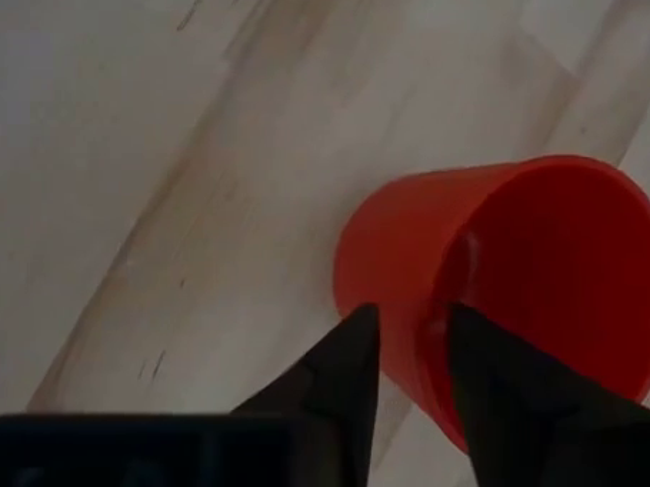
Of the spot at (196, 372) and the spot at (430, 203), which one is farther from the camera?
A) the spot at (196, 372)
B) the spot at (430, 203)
A)
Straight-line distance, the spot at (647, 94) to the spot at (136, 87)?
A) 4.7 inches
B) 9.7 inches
B)
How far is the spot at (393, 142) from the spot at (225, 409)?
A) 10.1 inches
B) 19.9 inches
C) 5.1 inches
C)
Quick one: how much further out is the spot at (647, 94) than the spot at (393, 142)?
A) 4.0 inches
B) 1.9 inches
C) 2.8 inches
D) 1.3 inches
D)
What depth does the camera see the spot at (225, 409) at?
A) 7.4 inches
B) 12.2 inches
A)
